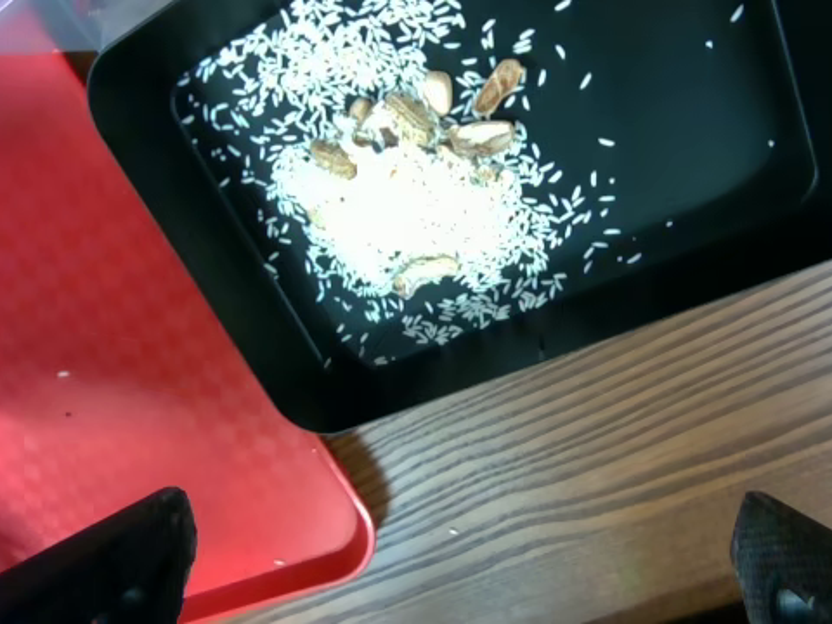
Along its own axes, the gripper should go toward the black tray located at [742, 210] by 12.0 centimetres to the right and 1.0 centimetres up.
